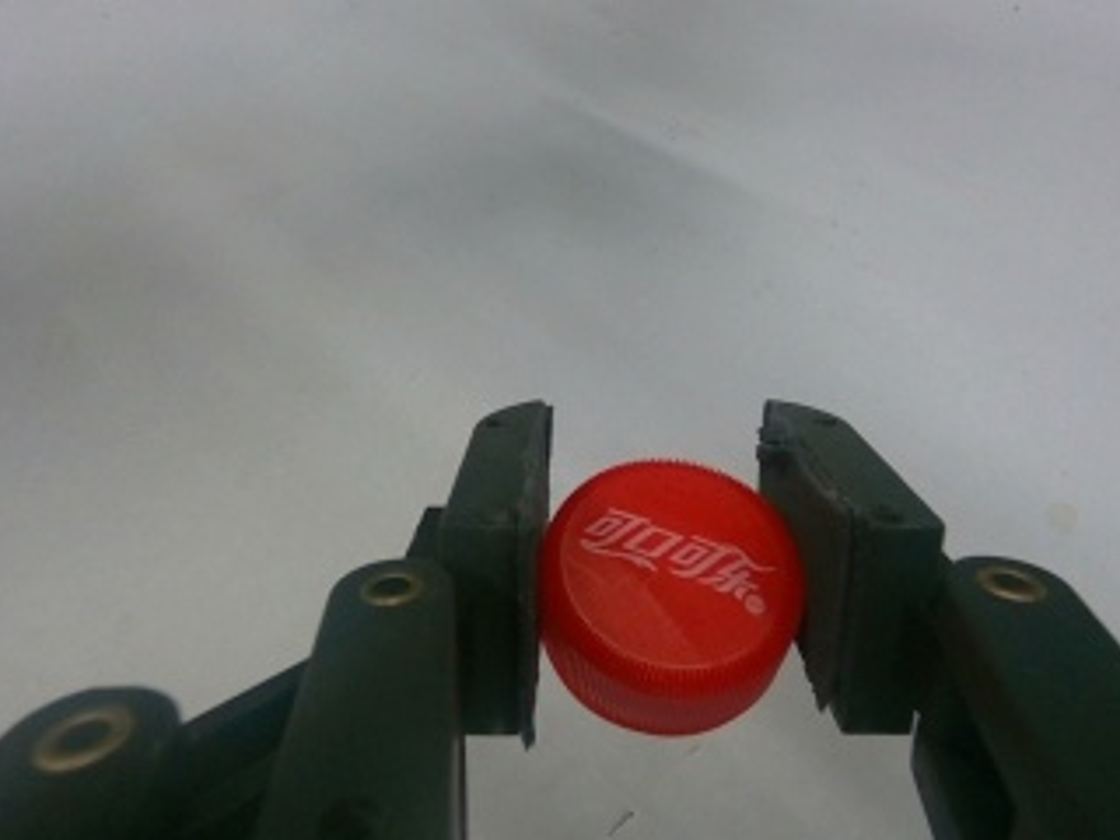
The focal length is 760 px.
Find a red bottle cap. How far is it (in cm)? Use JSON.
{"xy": [673, 593], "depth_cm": 8.0}
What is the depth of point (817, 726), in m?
0.148
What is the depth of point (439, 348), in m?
0.211
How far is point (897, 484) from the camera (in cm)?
8.0
